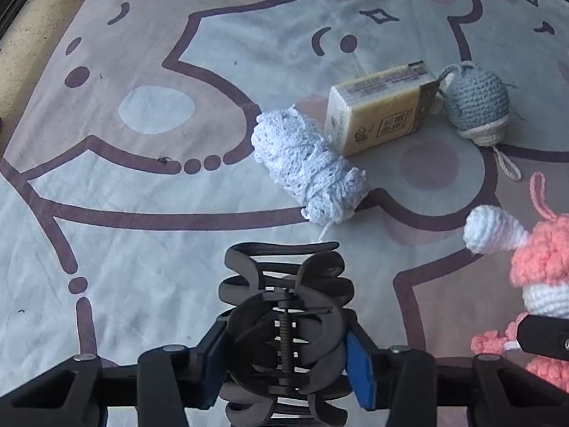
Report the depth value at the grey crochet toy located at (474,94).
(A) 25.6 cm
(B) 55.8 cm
(A)

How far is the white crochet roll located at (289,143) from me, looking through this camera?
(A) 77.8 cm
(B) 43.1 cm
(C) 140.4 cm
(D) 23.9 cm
(D)

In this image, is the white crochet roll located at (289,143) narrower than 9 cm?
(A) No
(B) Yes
(B)

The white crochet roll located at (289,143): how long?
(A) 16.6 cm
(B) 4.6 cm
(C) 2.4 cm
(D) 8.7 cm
(D)

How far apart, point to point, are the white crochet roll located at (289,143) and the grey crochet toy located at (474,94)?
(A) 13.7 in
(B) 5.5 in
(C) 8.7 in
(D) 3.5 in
(B)

